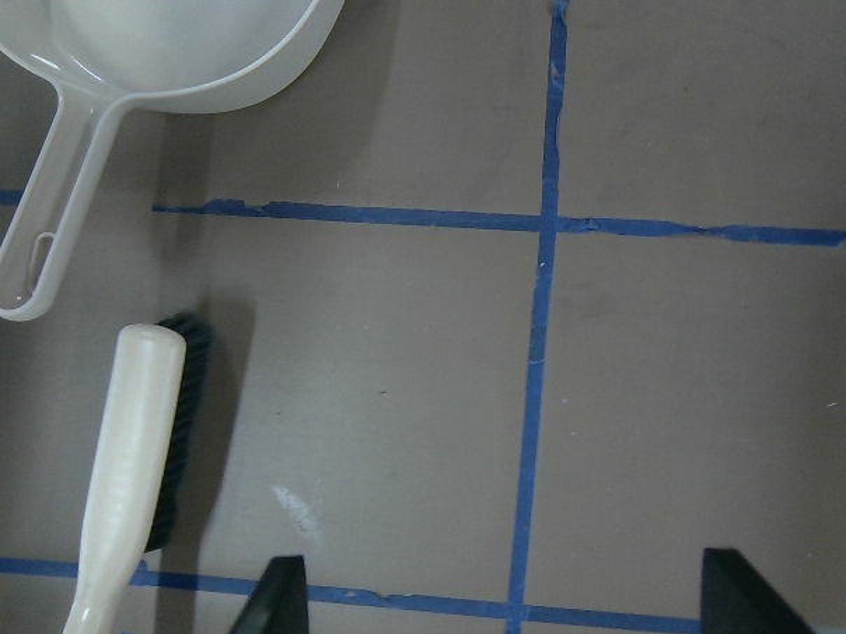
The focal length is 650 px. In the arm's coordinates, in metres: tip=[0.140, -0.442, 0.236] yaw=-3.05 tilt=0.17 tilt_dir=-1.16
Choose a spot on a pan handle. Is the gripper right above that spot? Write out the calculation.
Pan handle: pixel (38, 242)
Spot straight below the gripper: (493, 445)
Offset right in the image ≈ -0.234 m
Offset up in the image ≈ 0.118 m
Image right, in the arm's axes = (cos(yaw), sin(yaw)) = (cos(-3.05), sin(-3.05)) = (-0.996, -0.091)
Image up, in the arm's axes = (-sin(yaw), cos(yaw)) = (0.091, -0.996)
Move = offset right × image right + offset up × image up = -0.234 × (-0.996, -0.091) + 0.118 × (0.091, -0.996) = (0.244, -0.096) m
New position = tip + move = (0.140, -0.442) + (0.244, -0.096) = (0.384, -0.538) m
Length of the move = √(0.244² + (-0.096)²) = 0.262 m
Lined up (within 0.02 m)? 0.262 ≥ 0.02, so no
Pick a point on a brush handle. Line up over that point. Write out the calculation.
Brush handle: pixel (142, 402)
Spot straight below the gripper: (493, 445)
Offset right in the image ≈ -0.194 m
Offset up in the image ≈ 0.033 m
Image right, in the arm's axes = (cos(yaw), sin(yaw)) = (cos(-3.05), sin(-3.05)) = (-0.996, -0.091)
Image up, in the arm's axes = (-sin(yaw), cos(yaw)) = (0.091, -0.996)
Move = offset right × image right + offset up × image up = -0.194 × (-0.996, -0.091) + 0.033 × (0.091, -0.996) = (0.196, -0.015) m
New position = tip + move = (0.140, -0.442) + (0.196, -0.015) = (0.336, -0.457) m
Length of the move = √(0.196² + (-0.015)²) = 0.197 m
Lined up before the move (within 0.02 m)? 0.197 ≥ 0.02, so no
